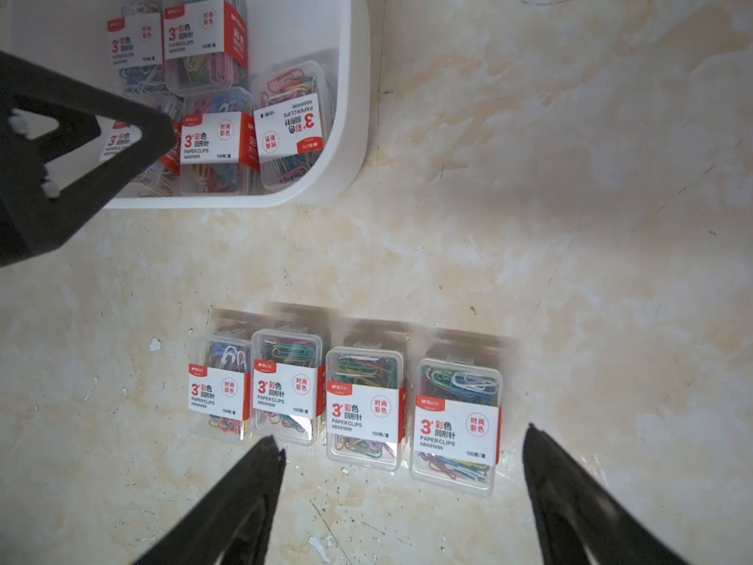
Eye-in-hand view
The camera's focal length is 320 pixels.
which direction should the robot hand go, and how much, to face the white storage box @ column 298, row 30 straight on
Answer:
0.081 meters to the left and 0.135 meters up, roughly.
